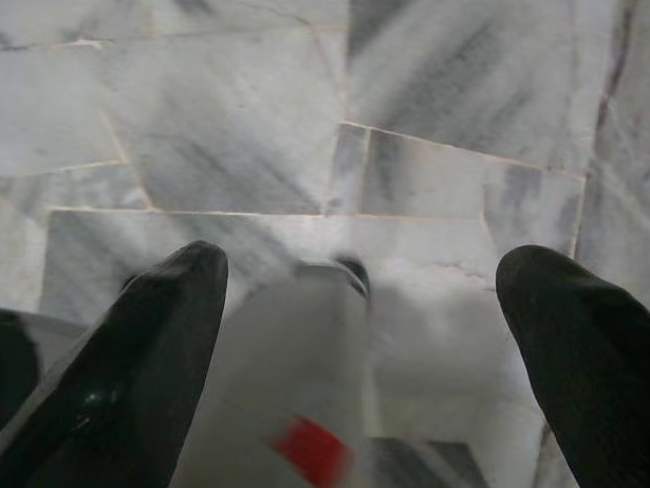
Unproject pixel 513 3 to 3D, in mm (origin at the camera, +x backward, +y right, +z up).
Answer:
(-613, 273, 348)

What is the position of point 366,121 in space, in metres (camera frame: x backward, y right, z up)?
(-0.633, 0.061, 0.182)

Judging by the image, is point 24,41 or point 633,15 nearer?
point 633,15

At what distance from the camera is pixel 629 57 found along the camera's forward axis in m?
0.607

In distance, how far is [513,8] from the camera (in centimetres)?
61.3

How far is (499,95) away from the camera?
619 mm

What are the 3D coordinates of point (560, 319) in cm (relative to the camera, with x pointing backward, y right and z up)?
(-7.5, 4.2, -1.3)

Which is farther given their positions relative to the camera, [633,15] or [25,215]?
[25,215]

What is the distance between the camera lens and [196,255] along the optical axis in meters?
0.090

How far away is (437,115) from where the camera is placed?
0.625 metres

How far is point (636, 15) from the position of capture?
60.3 centimetres

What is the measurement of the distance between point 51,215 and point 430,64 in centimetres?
63.1

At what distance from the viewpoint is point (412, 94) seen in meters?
0.627

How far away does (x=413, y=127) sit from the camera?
2.060 feet

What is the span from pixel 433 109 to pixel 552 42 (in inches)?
7.64

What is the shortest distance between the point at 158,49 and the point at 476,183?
527 millimetres

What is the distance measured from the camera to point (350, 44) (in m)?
0.633

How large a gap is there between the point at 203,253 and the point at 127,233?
0.640 meters

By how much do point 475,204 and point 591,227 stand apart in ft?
0.563

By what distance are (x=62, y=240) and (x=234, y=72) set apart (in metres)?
0.377
